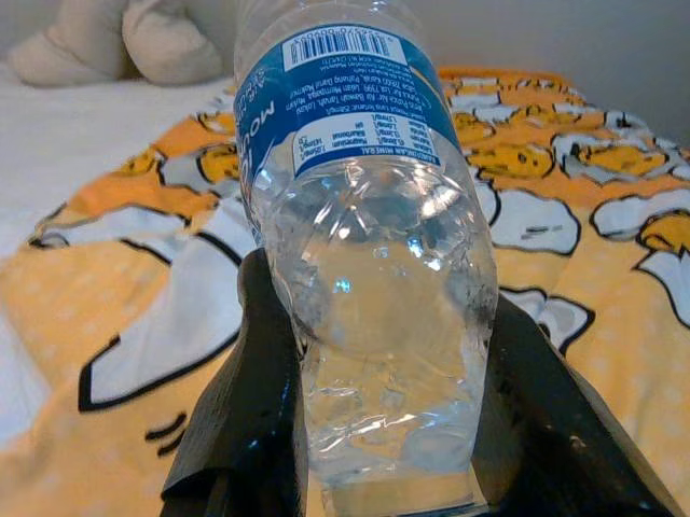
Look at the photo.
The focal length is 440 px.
**Can you see whether the point at <537, 77> or the point at <82, 481> is farther from the camera?
A: the point at <537, 77> B: the point at <82, 481>**
A

**what depth is the point at <141, 236> at
A: 18.8 centimeters B: 35.1 centimeters**
B

**Tell me how far into the scene the point at <76, 481> sits, measured from the camera.
A: 65.6 centimeters B: 36.2 centimeters C: 20.0 centimeters**
C

**Length of the straight line joining the point at <288, 109> and the point at <530, 116>?
A: 76.5 centimeters B: 122.7 centimeters C: 315.0 centimeters D: 196.6 centimeters**
A

